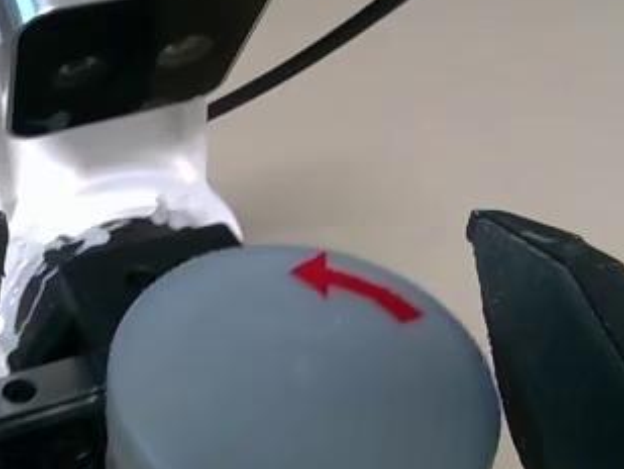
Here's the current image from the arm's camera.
distance from the cap near <299, 387> to point <27, 9> is roughly 7 cm
Of point <443, 193> and the cap near <299, 387>, nearest the camera position is the cap near <299, 387>.
The estimated depth of point <463, 91> from the camera is 51 cm.
Between point <27, 9> and point <612, 91>, the one closer to the camera is point <27, 9>.
